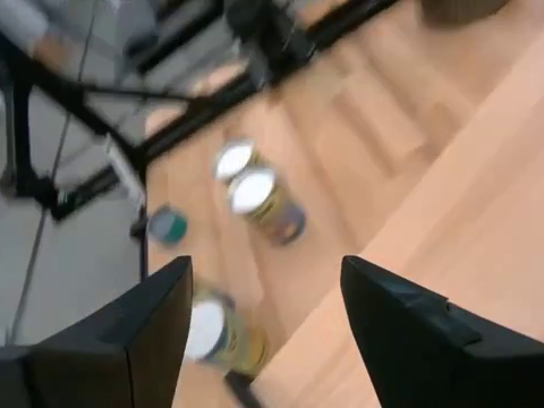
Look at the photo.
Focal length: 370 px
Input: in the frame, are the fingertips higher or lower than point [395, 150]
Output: In the frame, the fingertips appear lower than point [395, 150].
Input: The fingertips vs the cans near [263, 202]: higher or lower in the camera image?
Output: The fingertips are lower in the camera image.
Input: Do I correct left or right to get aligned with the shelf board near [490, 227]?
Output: Hmm, right.
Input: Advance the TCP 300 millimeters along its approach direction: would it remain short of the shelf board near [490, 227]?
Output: No.
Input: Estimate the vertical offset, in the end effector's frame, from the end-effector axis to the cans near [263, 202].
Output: The TCP, moving up or down in the gripper's own frame to center on the cans near [263, 202], needs to go 93 millimeters down.
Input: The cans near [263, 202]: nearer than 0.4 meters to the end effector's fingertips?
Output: Yes.
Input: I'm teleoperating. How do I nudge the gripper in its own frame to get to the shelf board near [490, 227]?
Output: The gripper should go 158 millimeters right, 43 millimeters down and 127 millimeters forward.
